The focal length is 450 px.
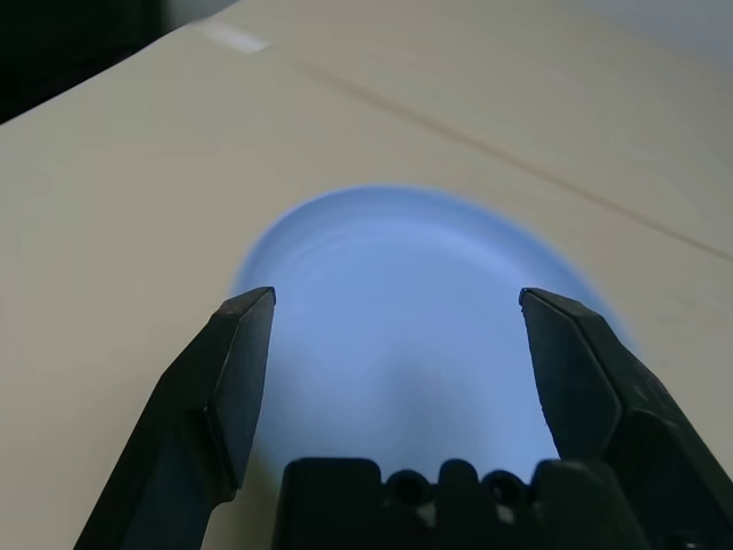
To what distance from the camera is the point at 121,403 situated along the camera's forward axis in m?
0.180

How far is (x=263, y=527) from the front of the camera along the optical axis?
0.165 m

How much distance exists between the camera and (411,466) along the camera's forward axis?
18.5cm

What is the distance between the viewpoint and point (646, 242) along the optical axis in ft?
1.187

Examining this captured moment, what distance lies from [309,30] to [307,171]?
0.234 meters

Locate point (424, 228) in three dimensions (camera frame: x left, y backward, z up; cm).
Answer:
(-3.6, -27.6, 2.9)

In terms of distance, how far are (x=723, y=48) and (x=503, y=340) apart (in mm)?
889

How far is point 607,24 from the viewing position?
31.04 inches

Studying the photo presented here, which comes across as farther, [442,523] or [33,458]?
[33,458]

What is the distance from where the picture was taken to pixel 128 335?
19.9 cm

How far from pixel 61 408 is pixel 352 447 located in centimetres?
11.4

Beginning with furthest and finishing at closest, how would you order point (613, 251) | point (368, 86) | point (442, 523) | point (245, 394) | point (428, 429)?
point (368, 86)
point (613, 251)
point (428, 429)
point (245, 394)
point (442, 523)

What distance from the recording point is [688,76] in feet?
2.320

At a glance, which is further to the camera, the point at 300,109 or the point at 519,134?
the point at 519,134

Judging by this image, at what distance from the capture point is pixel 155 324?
0.675 ft

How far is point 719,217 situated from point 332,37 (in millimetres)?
417

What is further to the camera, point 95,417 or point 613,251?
point 613,251

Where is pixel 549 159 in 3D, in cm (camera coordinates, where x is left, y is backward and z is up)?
(-16.7, -40.8, 10.6)

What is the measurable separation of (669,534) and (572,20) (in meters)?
0.877

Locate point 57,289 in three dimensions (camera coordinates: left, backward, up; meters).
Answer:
(0.140, -0.205, -0.006)

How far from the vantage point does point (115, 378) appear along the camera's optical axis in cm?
18.6

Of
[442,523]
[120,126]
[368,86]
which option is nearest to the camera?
[442,523]

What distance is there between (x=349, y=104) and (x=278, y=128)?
80 mm
